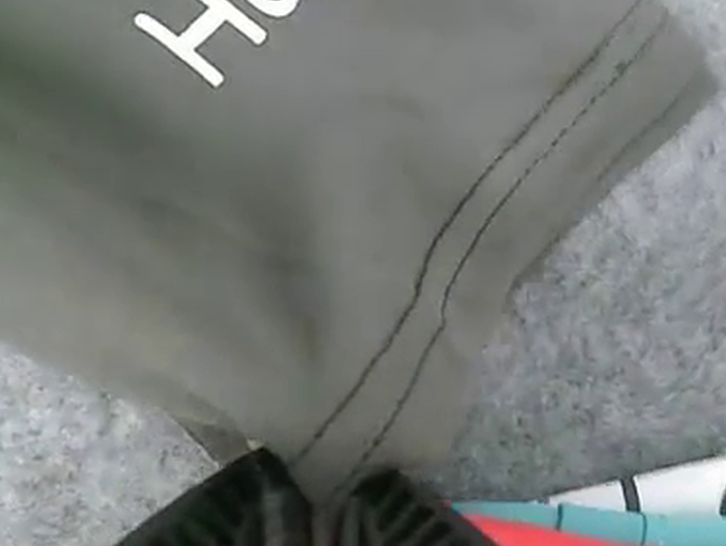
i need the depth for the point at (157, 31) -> about 15.9 cm
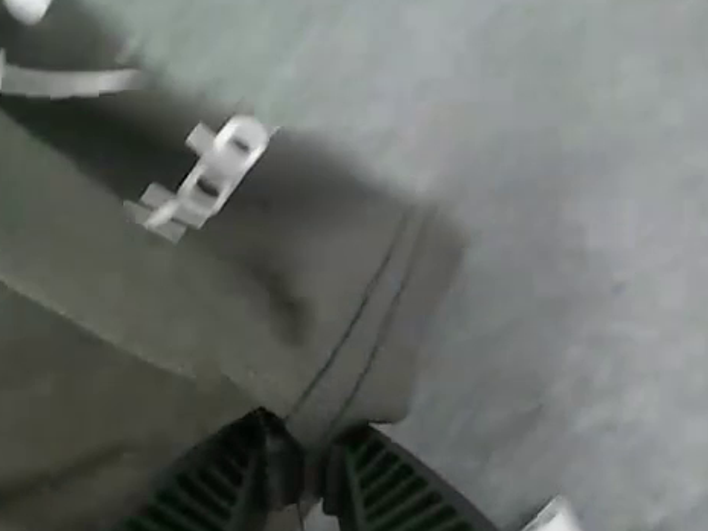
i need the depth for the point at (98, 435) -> about 18.3 cm
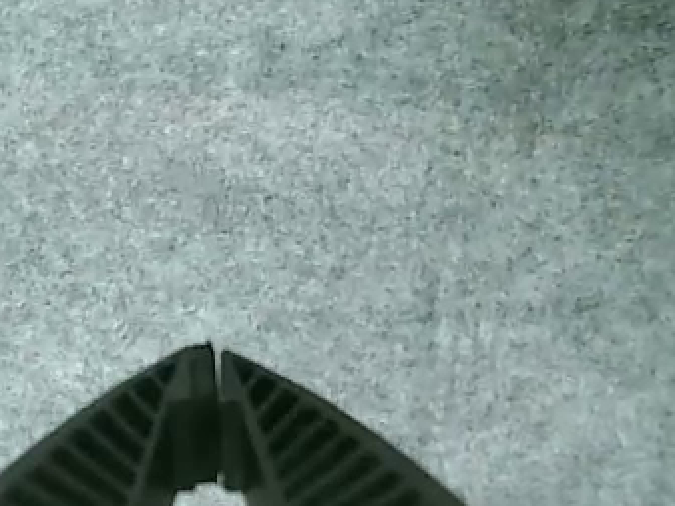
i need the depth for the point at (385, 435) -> about 27.2 cm
